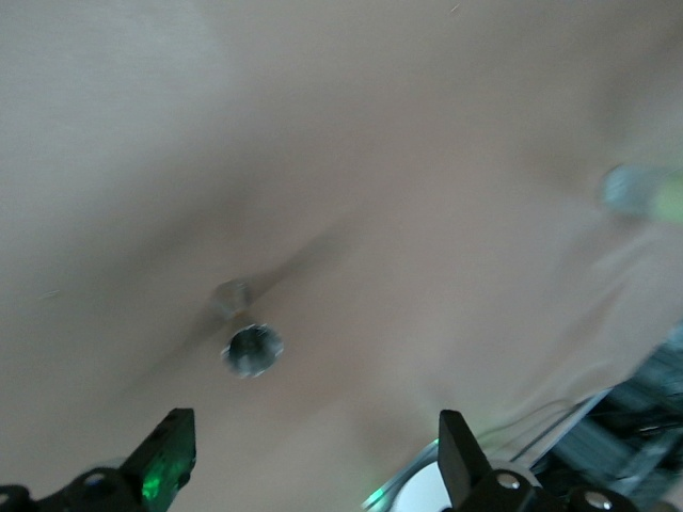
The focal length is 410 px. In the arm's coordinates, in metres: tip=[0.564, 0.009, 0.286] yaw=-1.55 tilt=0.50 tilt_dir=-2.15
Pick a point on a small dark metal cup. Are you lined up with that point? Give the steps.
Small dark metal cup: at (253, 350)
Going straight down, the gripper lands at: (213, 229)
Gap right in the image ≈ 0.009 m
Gap up in the image ≈ -0.083 m
Image right, in the arm's axes = (cos(yaw), sin(yaw)) = (cos(-1.55), sin(-1.55)) = (0.021, -1.000)
Image up, in the arm's axes = (-sin(yaw), cos(yaw)) = (1.000, 0.021)
Move = gap right × image right + gap up × image up = 0.009 × (0.021, -1.000) + (-0.083) × (1.000, 0.021) = (-0.083, -0.011) m
New position = tip + move = (0.564, 0.009) + (-0.083, -0.011) = (0.481, -0.002) m
Distance to move = √((-0.083)² + (-0.011)²) = 0.084 m
Lined up (within 0.02 m)? 0.084 ≥ 0.02, so no
